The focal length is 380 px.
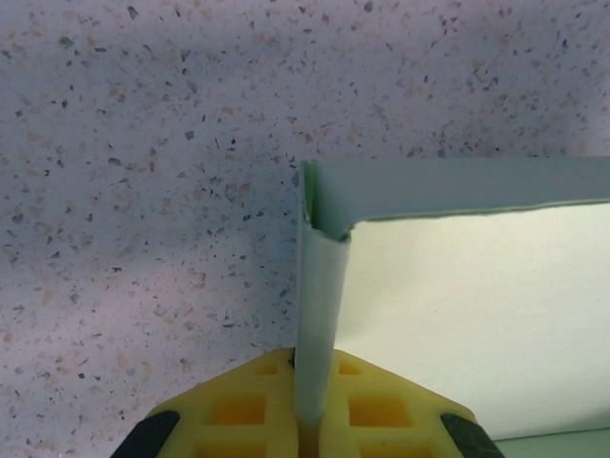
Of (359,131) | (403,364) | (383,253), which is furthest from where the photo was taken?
(359,131)

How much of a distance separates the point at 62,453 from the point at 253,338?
8.0 cm

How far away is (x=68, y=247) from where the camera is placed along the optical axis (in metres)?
0.126

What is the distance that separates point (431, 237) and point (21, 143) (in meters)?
0.126

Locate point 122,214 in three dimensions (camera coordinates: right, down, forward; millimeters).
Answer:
(-61, -5, 127)

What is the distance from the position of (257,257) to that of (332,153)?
4.5 centimetres

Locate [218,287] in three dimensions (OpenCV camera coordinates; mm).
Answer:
(-31, 21, 136)

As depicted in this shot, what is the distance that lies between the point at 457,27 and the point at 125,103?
117 millimetres

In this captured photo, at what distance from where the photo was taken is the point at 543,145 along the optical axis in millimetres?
148

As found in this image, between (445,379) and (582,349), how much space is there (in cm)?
4.4

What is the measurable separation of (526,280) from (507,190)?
43mm

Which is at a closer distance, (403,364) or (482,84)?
(403,364)

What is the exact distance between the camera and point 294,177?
0.134m

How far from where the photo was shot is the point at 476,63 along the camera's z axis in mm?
138

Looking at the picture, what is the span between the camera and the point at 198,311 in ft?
0.448

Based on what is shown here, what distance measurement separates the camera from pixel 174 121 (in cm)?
12.5

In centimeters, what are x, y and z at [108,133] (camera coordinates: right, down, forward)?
(-6.3, -3.1, 12.2)

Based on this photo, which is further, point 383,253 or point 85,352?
point 85,352

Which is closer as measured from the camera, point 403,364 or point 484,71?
point 403,364

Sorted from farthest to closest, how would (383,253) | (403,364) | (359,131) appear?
(359,131) → (403,364) → (383,253)

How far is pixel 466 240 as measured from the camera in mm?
96

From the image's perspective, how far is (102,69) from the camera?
11.9 centimetres

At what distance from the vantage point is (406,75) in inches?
5.31
